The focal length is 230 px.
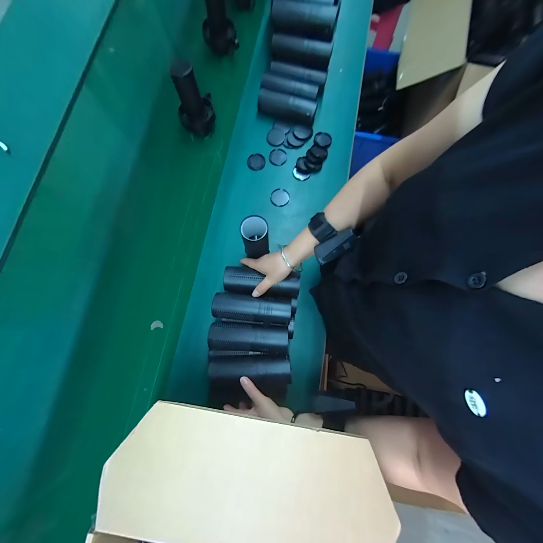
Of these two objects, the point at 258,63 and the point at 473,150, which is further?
the point at 258,63

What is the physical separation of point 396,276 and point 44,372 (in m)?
1.00

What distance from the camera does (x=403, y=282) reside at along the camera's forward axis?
0.703 feet

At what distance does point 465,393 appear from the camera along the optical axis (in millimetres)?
169

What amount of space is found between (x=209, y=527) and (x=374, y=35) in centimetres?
237.6

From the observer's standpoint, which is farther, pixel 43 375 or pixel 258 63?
pixel 43 375

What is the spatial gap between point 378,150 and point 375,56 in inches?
21.42

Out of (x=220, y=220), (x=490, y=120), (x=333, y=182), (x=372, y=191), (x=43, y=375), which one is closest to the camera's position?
(x=490, y=120)

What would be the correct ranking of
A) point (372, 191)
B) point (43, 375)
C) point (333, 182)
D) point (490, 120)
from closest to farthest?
point (490, 120)
point (372, 191)
point (43, 375)
point (333, 182)

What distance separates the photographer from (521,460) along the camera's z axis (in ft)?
0.49

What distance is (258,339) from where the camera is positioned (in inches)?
18.75

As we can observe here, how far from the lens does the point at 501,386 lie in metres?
0.16

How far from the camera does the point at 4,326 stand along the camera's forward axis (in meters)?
0.71

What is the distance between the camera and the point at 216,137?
78.5 centimetres

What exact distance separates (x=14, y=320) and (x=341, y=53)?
51.22 inches

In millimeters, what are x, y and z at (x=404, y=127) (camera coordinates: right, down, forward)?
(596, -646, 1054)

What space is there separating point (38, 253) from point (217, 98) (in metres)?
0.77

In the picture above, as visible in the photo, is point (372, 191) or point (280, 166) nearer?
point (372, 191)

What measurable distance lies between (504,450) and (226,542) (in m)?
0.34

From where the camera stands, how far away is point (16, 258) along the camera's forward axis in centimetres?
74.1

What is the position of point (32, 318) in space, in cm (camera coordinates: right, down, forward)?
(-77.1, 15.3, 75.7)

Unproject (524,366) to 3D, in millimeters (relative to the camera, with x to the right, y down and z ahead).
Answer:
(159, 60, 148)

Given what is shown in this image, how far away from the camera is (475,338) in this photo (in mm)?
169
